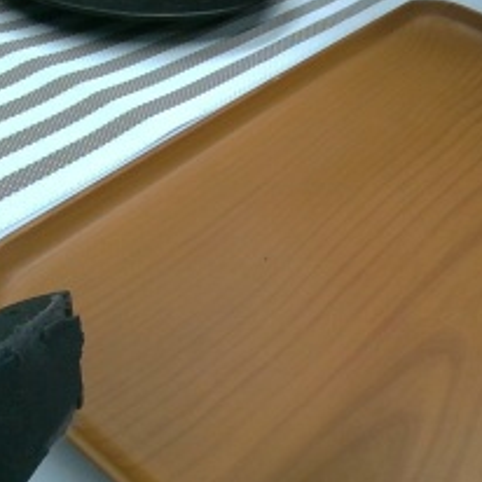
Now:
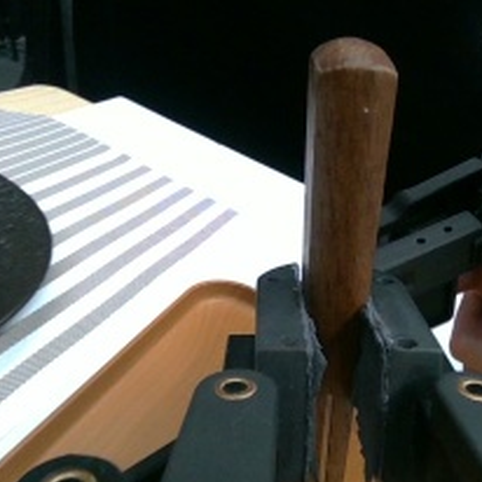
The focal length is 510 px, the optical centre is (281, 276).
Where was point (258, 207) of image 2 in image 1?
out of view
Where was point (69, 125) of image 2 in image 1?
out of view
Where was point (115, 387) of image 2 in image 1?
[354, 58]
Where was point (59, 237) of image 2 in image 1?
out of view
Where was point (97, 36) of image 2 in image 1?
out of view
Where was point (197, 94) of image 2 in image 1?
out of view
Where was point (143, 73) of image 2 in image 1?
out of view
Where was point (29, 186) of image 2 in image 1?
out of view
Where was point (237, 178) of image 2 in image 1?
out of view
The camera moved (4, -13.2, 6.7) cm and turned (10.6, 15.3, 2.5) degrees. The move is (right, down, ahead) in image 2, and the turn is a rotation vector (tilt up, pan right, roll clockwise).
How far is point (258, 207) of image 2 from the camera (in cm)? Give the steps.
Same point in image 1: out of view, so can't triangulate
Estimated depth: about 45.5 cm
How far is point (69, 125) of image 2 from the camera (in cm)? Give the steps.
Same point in image 1: out of view, so can't triangulate
Estimated depth: about 47.7 cm
